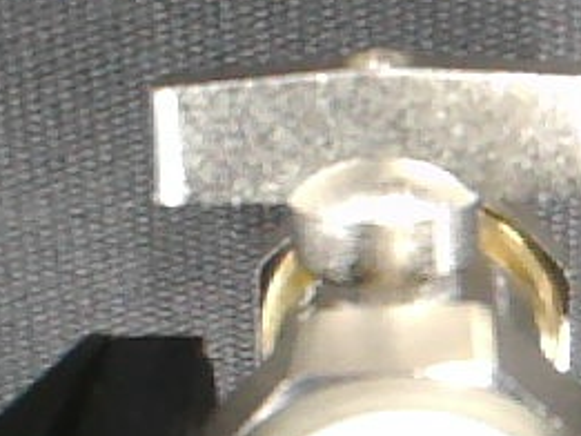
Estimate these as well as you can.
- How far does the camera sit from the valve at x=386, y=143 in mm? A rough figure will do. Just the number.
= 111
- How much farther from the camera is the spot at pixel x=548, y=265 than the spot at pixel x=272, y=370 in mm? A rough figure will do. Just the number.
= 29
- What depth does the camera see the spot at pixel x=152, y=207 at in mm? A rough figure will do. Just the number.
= 173
